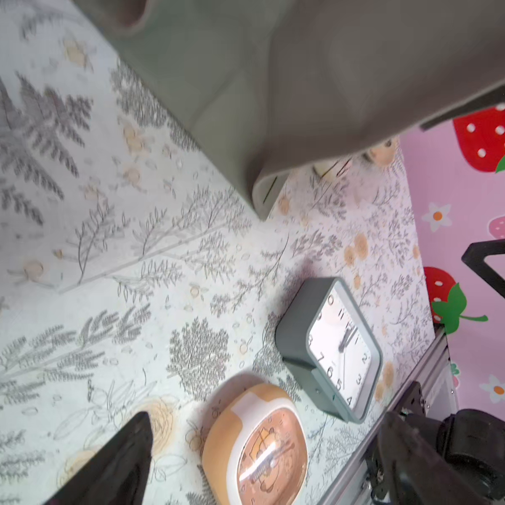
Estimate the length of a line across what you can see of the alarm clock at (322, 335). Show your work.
Physical span ≈ 15.5 cm
Edge pixels: (299, 290), (364, 418)
Span in the image = √((364 - 299)² + (418 - 290)²) = 144 px
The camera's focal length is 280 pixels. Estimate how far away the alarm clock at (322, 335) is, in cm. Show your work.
Depth = focal length · physical span / span in the image = 280 · 15.5 / 144 = 30.1 cm
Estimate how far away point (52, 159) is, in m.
0.177
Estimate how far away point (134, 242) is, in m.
0.205
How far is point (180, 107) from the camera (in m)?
0.229
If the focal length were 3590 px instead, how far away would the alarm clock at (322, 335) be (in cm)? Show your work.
Depth = focal length · physical span / span in the image = 3590 · 15.5 / 144 = 386.4 cm
